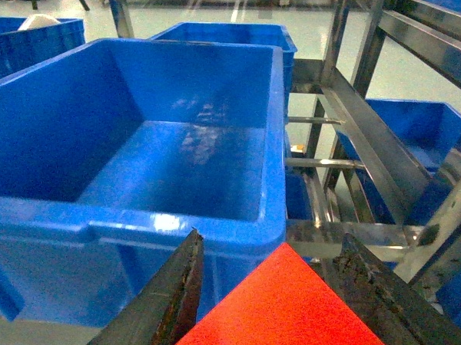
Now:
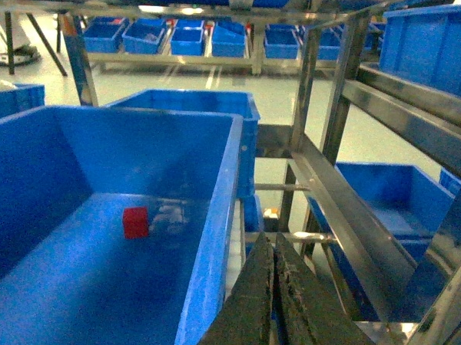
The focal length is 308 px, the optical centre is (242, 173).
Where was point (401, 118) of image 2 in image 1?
[439, 51]
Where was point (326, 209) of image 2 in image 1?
[355, 139]
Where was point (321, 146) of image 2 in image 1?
[352, 81]
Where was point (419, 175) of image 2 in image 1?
[449, 112]
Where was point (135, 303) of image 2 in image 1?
[195, 205]
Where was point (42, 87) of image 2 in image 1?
[81, 21]
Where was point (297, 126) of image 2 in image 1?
[329, 61]
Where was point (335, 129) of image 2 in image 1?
[367, 64]
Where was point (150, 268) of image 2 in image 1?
[203, 181]
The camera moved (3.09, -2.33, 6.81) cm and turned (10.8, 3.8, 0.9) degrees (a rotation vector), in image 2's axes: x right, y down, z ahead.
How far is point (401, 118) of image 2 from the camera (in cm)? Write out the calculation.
Match in image 1: (439, 51)
Lens distortion: small
With the camera's turn undone = (439, 51) rotated by (-10.8, -3.8, -0.9) degrees = (401, 115)
Disparity in y = 115 - 118 = -3 px, too small to triangulate
Depth by eye ≈ 55.8 cm
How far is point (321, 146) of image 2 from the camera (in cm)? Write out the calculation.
Match in image 1: (352, 81)
Lens distortion: small
With the camera's turn undone = (352, 81) rotated by (-10.8, -3.8, -0.9) degrees = (325, 141)
Disparity in y = 141 - 146 = -5 px, too small to triangulate
Depth by eye ≈ 100.3 cm
